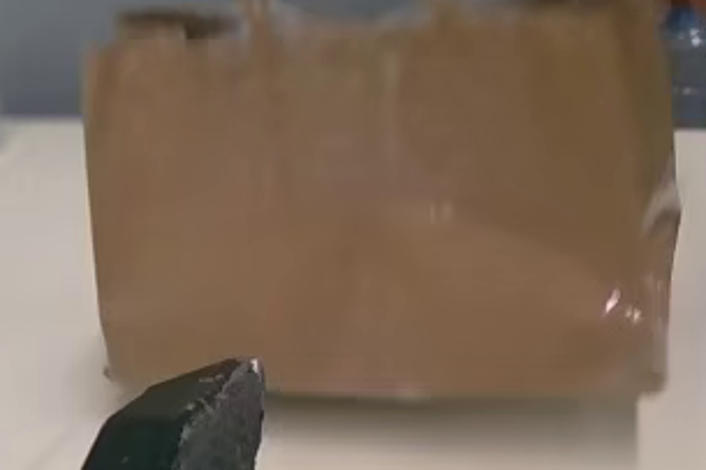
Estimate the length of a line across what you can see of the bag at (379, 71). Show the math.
Real span ≈ 19.9 cm
Edge pixels: (87, 68), (668, 74)
Span in pixels = √((668 - 87)² + (74 - 68)²) = 581 px
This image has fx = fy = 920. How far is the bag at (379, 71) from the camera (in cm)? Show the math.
Depth = focal length × real span / span in pixels = 920 × 19.9 / 581 = 31.5 cm
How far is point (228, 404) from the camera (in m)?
0.087
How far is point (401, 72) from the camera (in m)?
0.294
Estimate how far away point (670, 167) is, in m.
0.309
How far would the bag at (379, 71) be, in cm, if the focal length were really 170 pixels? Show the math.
Depth = focal length × real span / span in pixels = 170 × 19.9 / 581 = 5.8 cm
